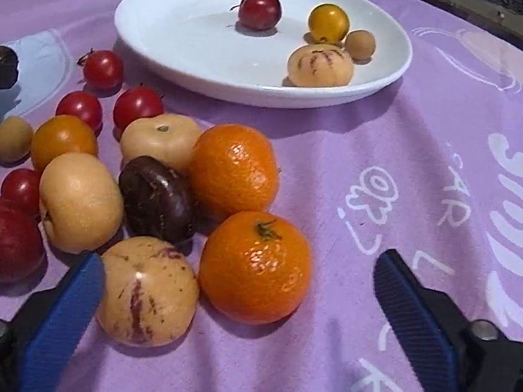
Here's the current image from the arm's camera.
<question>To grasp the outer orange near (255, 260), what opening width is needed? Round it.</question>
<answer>4 cm</answer>
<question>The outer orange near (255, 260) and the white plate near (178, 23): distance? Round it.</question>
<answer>27 cm</answer>
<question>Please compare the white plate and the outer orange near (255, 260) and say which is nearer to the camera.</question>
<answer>the outer orange</answer>
